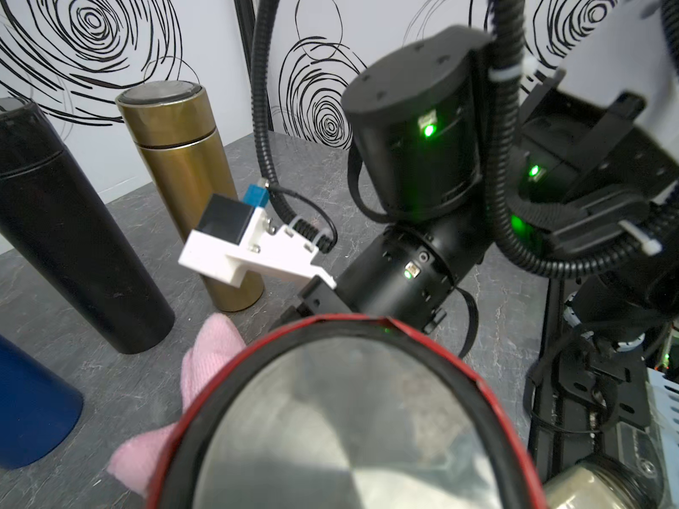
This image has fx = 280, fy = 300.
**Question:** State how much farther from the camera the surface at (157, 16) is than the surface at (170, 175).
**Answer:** 314 mm

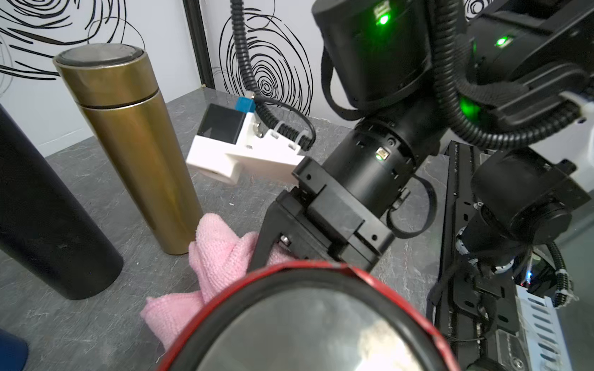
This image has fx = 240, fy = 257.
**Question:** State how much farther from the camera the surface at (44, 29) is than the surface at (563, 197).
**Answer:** 268 mm

